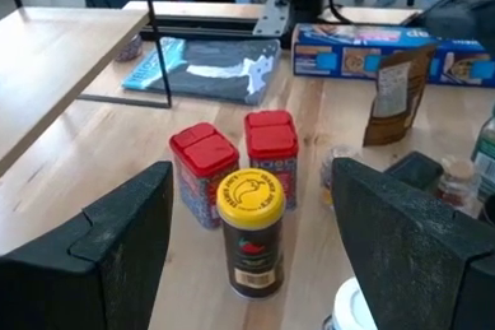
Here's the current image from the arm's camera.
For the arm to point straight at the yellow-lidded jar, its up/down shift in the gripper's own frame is 12.9 centimetres down.
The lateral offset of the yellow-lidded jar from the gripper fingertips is 1.8 centimetres right.
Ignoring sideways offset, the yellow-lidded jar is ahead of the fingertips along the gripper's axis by 14.7 centimetres.
